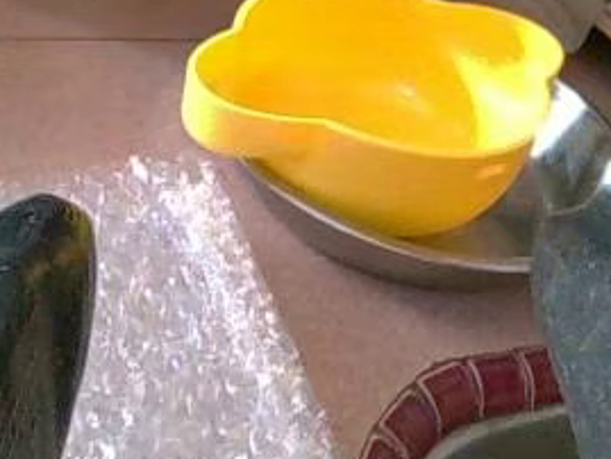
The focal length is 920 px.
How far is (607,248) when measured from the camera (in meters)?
0.089

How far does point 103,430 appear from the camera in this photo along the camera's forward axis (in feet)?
0.709

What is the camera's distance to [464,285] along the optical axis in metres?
0.298

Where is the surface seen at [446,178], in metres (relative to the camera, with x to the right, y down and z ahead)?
(0.041, -0.015, 0.270)

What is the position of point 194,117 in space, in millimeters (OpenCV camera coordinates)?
(-33, -33, 263)

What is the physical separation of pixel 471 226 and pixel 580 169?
0.059 meters

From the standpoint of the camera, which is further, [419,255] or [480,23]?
[480,23]

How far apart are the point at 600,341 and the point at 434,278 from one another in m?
0.205

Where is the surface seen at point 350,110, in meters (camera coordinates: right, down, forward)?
(0.016, -0.044, 0.332)

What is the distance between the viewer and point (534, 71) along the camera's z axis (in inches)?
12.64

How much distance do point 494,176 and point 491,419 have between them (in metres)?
0.076

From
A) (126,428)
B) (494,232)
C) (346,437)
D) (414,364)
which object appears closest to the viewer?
(126,428)

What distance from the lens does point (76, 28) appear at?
373 millimetres

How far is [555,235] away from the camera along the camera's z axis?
99mm

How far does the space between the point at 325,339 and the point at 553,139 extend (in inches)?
5.58

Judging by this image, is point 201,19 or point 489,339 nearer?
point 489,339

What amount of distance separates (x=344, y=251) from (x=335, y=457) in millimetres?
84

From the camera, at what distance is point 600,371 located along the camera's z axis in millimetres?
89

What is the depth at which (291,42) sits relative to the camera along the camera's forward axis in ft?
1.058

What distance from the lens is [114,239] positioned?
0.865 feet

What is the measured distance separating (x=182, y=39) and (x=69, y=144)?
0.307 feet

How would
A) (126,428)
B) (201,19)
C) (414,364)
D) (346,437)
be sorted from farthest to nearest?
(201,19)
(414,364)
(346,437)
(126,428)
